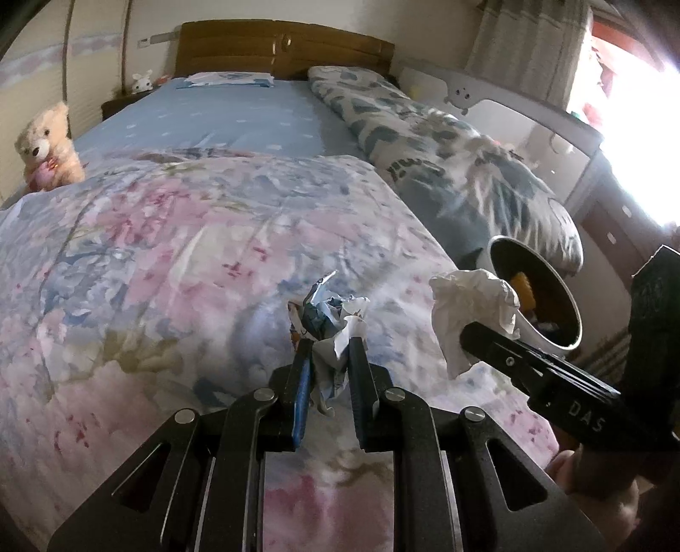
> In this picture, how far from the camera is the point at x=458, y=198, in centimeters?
Around 39.0 cm.
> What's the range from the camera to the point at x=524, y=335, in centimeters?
I'd say 22.3 cm.
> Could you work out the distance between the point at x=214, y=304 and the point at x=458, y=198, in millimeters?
Roughly 400 mm in a straight line.
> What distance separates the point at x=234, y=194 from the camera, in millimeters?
I'd estimate 293 mm.
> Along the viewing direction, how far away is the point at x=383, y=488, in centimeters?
11.9 cm or so.
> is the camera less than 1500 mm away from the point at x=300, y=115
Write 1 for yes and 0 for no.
1
